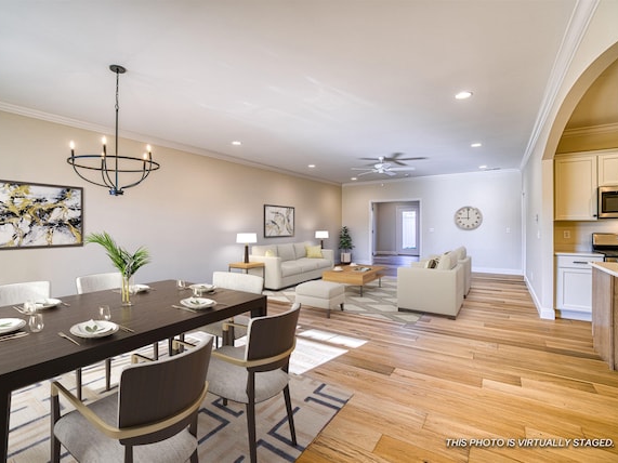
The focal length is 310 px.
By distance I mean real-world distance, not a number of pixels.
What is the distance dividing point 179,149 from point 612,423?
584 cm

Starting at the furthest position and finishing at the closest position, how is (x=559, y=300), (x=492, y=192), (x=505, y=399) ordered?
(x=492, y=192) → (x=559, y=300) → (x=505, y=399)

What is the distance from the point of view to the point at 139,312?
6.33ft

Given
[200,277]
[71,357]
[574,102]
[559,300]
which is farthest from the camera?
[200,277]

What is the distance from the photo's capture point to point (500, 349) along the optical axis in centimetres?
335

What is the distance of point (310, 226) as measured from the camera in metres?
8.89

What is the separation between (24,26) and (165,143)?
2900 millimetres

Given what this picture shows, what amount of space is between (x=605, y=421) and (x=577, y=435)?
318 millimetres

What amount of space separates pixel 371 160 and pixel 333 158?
2.81ft

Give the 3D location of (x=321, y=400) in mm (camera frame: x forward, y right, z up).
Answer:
(2327, 91, -1268)

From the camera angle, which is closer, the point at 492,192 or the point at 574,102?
the point at 574,102

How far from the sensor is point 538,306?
4.76 m

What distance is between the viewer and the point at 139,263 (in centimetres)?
212

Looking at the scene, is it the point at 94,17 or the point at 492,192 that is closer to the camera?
the point at 94,17

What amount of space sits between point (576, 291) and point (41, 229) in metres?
6.87

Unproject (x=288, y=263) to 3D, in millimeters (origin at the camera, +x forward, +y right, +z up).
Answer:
(6845, -473, -707)

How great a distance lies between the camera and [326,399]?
2342mm

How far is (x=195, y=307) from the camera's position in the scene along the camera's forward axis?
1.98 m

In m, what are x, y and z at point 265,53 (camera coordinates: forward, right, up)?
(2.49, -0.36, 1.44)

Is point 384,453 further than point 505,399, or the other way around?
point 505,399

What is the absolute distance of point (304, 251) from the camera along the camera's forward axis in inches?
312

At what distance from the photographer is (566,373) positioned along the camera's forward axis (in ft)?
9.30

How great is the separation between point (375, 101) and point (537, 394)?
311cm
